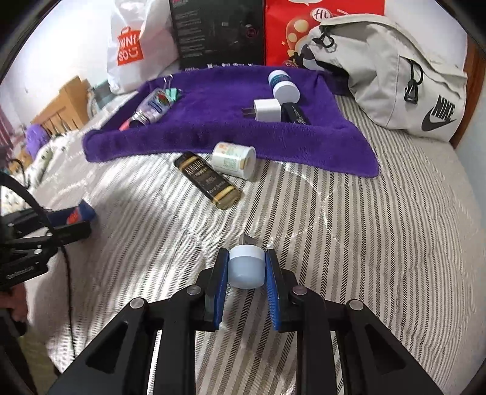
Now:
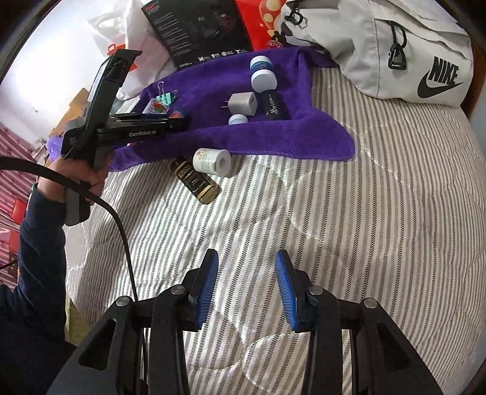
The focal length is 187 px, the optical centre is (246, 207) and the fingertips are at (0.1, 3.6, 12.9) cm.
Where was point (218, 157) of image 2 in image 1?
[247, 154]
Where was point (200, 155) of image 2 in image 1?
[225, 148]
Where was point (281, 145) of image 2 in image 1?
[316, 154]
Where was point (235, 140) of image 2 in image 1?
[267, 139]
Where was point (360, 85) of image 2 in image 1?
[373, 114]
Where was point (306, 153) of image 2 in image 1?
[339, 166]
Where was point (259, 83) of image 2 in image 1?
[283, 94]
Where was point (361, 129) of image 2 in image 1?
[378, 152]
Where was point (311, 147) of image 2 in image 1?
[346, 160]
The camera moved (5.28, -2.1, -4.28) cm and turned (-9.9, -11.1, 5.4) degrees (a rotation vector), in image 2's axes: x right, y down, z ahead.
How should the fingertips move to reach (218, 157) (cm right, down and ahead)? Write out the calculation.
In image 1: (247, 154)
Lens distortion: small
With the camera's turn undone = (247, 154) rotated by (9.9, 11.1, -5.4) degrees = (278, 114)
Disparity in x = 278 − 218 = 60 px
Pixels from centre = 278 − 246 = 32 px
Depth = (focal length × move right − pixels from centre × move ahead) / disparity = (187 × 5.28 − 32 × (-4.28)) / 60 = (987.36 − (-136.96)) / 60 = 1124.32 / 60 = 18.7 cm
Right of the camera ≈ -3.0 cm
Down from the camera ≈ -5.1 cm
Offset = (right, down, depth) − fingertips = (-3.0, -5.1, 18.7) − (0.1, 3.6, 12.9) = (-3.1, -8.7, 5.8) cm
Between the fingers? no
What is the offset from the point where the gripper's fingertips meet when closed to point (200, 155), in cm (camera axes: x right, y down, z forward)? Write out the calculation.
In image 1: (225, 148)
Lens distortion: small
With the camera's turn undone = (225, 148) rotated by (9.9, 11.1, -5.4) degrees = (254, 111)
Disparity in x = 254 − 200 = 54 px
Pixels from centre = 254 − 246 = 8 px
Depth = (focal length × move right − pixels from centre × move ahead) / disparity = (187 × 5.28 − 8 × (-4.28)) / 54 = (987.36 − (-34.24)) / 54 = 1021.6 / 54 = 18.9 cm
Right of the camera ≈ -4.9 cm
Down from the camera ≈ -5.5 cm
Offset = (right, down, depth) − fingertips = (-4.9, -5.5, 18.9) − (0.1, 3.6, 12.9) = (-5.0, -9.1, 6.0) cm
Between the fingers? no
